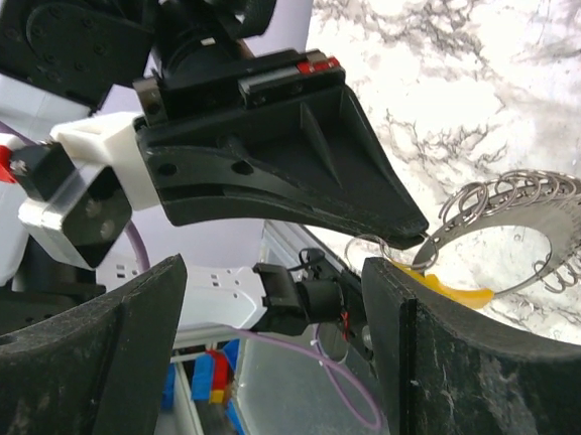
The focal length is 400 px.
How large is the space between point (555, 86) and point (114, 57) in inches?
12.47

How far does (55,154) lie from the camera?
17.1cm

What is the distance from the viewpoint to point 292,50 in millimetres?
190

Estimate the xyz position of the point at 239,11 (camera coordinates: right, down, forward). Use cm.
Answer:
(-2.8, -11.2, 21.5)

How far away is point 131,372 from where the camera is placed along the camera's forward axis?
9.8cm

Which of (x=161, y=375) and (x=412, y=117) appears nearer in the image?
(x=161, y=375)

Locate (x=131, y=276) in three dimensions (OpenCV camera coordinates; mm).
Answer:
(-158, 58, 393)

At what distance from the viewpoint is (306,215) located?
17.8 cm

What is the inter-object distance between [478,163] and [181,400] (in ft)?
7.927

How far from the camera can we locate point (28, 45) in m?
0.190

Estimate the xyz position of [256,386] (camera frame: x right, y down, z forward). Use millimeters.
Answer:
(-75, 375, 882)

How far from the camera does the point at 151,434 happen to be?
113mm

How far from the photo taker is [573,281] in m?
0.298

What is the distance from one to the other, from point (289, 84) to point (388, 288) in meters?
0.107

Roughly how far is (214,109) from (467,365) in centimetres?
15.5

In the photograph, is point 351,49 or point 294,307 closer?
point 294,307

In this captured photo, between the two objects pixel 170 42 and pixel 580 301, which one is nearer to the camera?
pixel 170 42

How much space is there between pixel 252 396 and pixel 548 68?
2.785ft

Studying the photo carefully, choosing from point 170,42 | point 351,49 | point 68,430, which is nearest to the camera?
point 68,430

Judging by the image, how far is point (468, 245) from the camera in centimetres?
38.1

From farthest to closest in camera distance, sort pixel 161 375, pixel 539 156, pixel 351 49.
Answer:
pixel 351 49
pixel 539 156
pixel 161 375

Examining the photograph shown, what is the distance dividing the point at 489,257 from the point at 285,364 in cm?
49.1

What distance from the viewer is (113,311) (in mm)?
91
